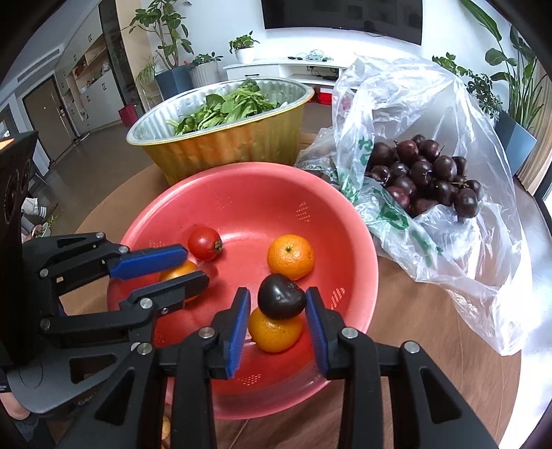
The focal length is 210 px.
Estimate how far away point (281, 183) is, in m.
0.177
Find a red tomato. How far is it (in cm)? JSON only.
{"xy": [204, 242], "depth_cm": 17.8}
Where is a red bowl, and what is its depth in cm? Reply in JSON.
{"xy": [254, 203], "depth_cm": 19.3}
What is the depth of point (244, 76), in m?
1.429
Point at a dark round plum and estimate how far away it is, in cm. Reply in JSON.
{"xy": [443, 165], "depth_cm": 15.9}
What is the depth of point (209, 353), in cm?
6.8
